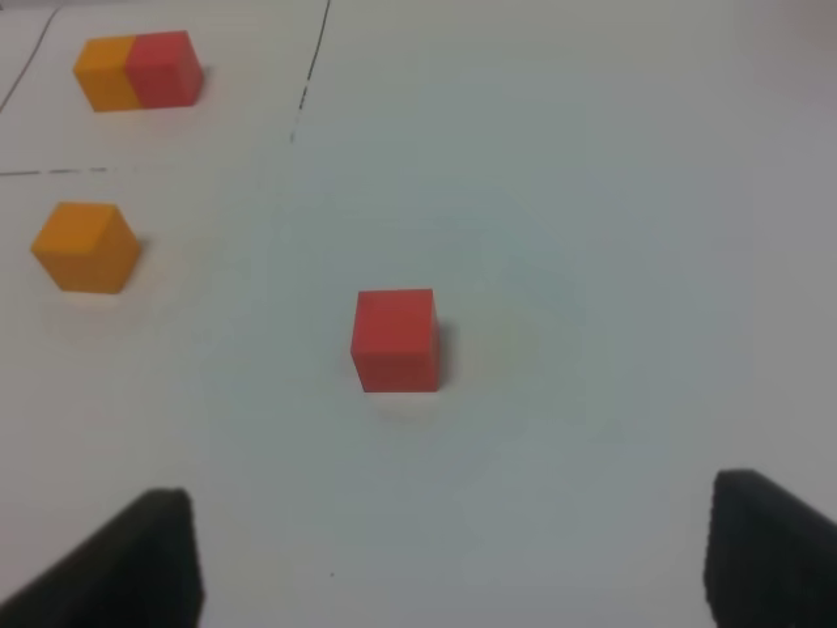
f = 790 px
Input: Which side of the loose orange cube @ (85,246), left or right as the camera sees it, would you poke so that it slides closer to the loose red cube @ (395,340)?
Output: left
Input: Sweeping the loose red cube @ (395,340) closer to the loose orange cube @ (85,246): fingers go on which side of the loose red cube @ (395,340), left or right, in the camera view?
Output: right
